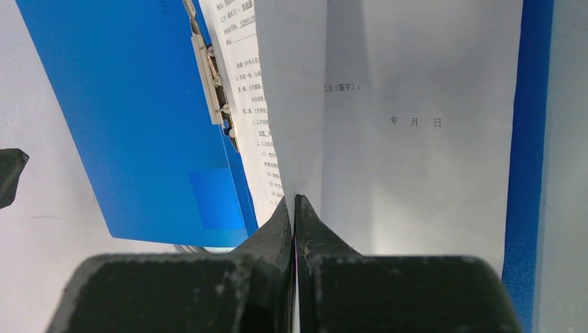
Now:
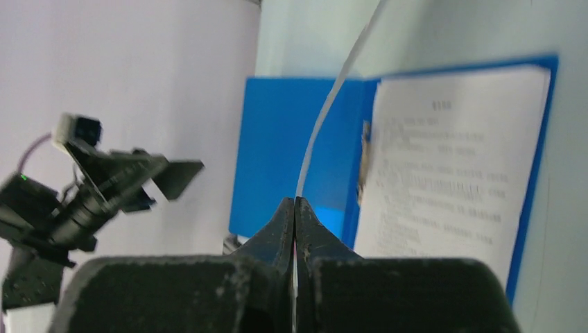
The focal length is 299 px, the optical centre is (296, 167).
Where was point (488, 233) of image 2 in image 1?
[439, 161]
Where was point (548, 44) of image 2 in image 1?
out of view
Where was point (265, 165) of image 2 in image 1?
[103, 131]
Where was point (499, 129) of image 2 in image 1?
out of view
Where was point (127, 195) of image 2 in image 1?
moved
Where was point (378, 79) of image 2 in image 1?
out of view
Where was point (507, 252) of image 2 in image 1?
[493, 199]
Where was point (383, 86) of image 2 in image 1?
out of view
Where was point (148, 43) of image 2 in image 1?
out of view
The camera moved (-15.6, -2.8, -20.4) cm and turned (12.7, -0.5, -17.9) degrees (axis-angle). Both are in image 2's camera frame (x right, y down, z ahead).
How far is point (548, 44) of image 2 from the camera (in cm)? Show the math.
In image 1: out of view, so can't triangulate
Depth ≈ 29.3 cm
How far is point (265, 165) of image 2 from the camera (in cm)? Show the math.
In image 1: (103, 131)
Lens distortion: small
Without the rotation = (103, 131) rotated by (-12.7, 0.5, 17.9) degrees = (121, 141)
Disparity in x = 121 - 265 = -144 px
Pixels from centre = 121 - 296 = -175 px
Depth = (focal length · move right - pixels from centre · move ahead) / disparity = (299 · (-15.6) - (-175) · (-20.4)) / (-144) = (-4664.4 - 3570) / (-144) = -8234.4 / (-144) = 57.2 cm
